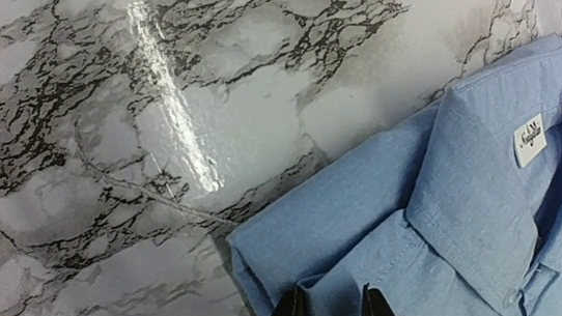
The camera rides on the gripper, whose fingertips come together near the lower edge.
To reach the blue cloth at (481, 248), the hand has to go right.
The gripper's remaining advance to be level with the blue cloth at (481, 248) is 37 millimeters.
